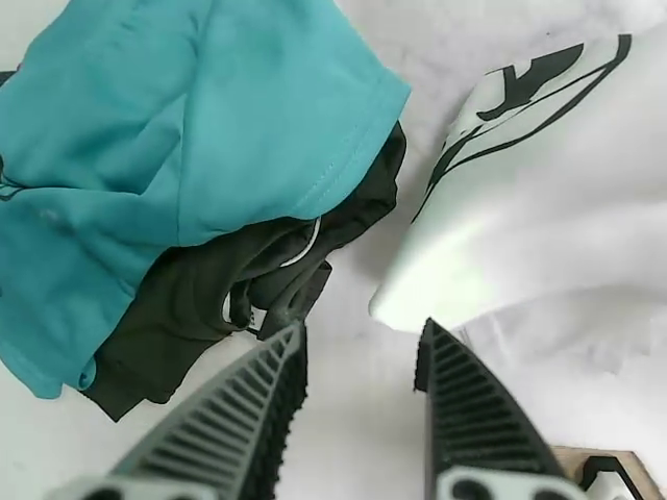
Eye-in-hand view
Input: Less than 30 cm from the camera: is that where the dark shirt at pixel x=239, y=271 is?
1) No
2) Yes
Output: 2)
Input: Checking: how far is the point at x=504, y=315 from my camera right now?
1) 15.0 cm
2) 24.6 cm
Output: 2)
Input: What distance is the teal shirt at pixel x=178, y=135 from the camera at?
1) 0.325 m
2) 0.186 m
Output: 2)
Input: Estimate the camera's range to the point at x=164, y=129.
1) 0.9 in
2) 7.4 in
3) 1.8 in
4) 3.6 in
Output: 2)
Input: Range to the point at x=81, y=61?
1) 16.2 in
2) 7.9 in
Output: 2)
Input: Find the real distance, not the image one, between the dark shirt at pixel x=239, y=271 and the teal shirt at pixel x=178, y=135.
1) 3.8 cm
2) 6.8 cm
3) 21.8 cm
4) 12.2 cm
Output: 2)
